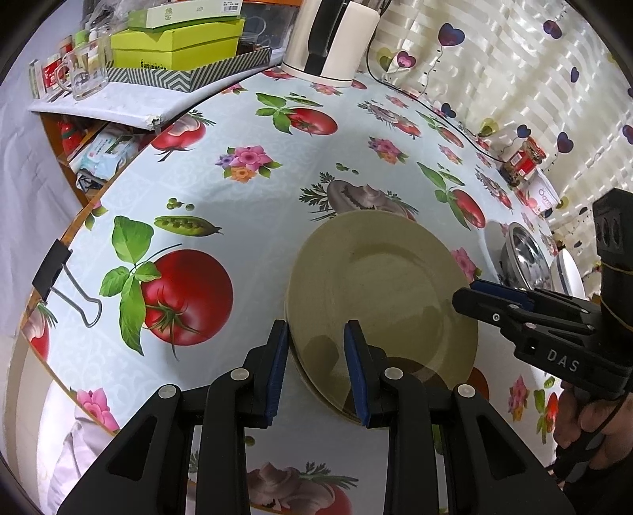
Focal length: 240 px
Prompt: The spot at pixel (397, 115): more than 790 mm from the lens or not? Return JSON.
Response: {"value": false}

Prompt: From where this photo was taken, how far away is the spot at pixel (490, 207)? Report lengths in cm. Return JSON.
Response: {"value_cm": 31.6}

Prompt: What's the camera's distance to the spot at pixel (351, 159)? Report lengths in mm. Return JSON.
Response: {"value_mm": 251}

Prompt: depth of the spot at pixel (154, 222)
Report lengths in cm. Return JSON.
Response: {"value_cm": 15.8}

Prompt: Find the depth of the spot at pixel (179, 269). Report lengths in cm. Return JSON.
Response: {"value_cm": 15.0}

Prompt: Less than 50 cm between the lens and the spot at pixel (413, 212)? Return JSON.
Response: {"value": true}

